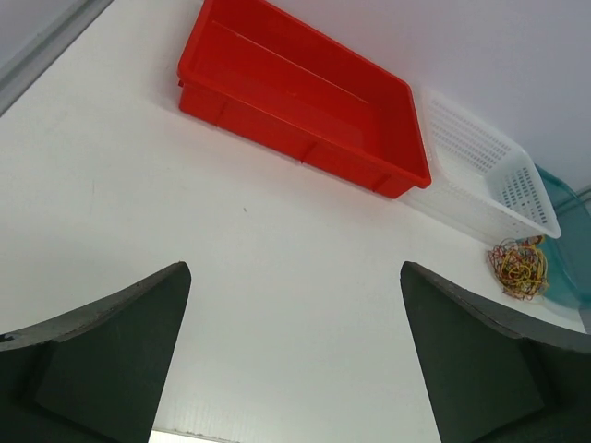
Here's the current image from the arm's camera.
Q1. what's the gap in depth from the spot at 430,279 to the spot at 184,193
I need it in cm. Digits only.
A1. 35.2

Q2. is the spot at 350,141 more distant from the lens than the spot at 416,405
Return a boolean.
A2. true

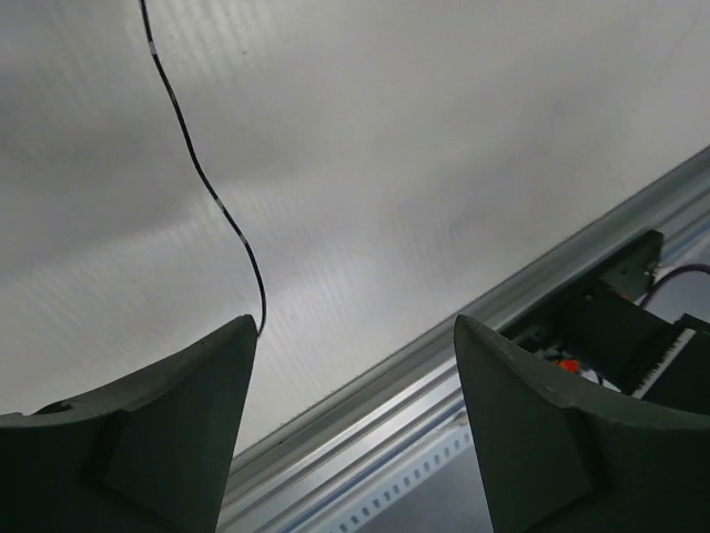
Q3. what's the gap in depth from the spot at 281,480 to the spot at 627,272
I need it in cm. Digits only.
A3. 8.2

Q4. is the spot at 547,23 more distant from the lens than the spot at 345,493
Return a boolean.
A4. false

